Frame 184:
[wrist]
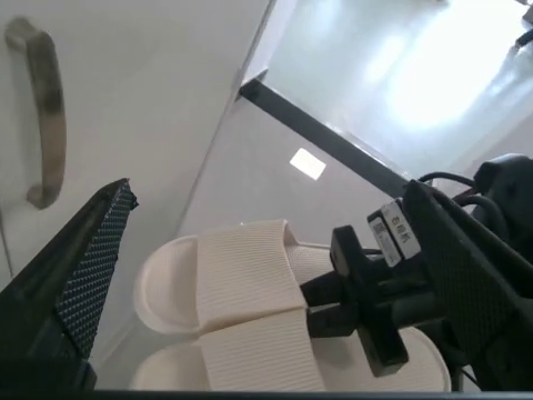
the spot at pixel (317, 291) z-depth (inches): 11.4
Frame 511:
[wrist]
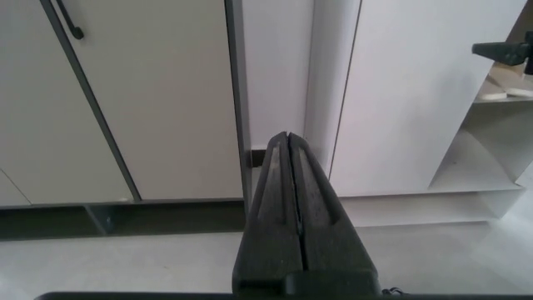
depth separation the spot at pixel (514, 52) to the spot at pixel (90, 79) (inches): 4.3
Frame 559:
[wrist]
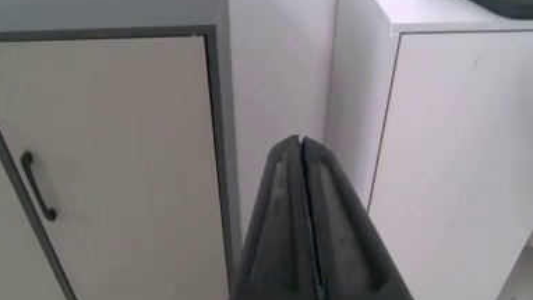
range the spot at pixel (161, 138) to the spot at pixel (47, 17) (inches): 6.7
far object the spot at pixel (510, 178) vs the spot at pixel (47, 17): spot at pixel (510, 178)
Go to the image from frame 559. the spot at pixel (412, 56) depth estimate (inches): 19.1
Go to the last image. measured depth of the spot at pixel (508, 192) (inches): 23.2
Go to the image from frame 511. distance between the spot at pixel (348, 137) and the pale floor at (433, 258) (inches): 15.6
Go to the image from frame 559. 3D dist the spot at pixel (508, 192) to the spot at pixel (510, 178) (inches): 0.9
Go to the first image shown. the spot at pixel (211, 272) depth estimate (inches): 10.8
